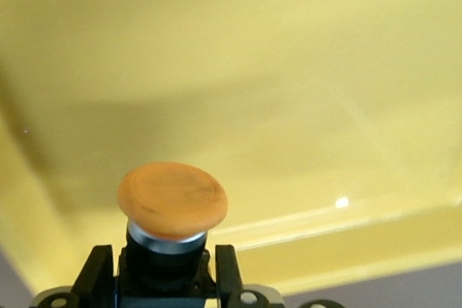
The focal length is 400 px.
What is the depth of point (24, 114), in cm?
21.6
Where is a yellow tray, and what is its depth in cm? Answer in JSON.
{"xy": [296, 34], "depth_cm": 20.3}
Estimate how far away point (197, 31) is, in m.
0.20
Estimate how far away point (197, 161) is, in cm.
24.6
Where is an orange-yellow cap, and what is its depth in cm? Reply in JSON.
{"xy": [172, 199], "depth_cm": 13.4}
